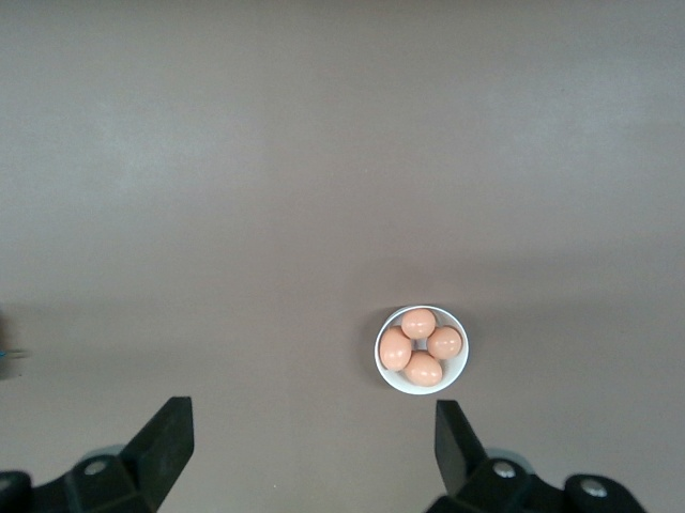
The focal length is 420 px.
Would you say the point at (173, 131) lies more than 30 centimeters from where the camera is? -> Yes.
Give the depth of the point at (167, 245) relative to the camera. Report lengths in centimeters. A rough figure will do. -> Roughly 54 centimeters.
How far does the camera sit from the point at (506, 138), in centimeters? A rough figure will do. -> Roughly 52 centimeters.
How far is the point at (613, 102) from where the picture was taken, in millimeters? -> Roughly 516 millimeters.
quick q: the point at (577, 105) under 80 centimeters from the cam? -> Yes.
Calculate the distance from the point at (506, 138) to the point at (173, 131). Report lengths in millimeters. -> Roughly 419 millimeters.
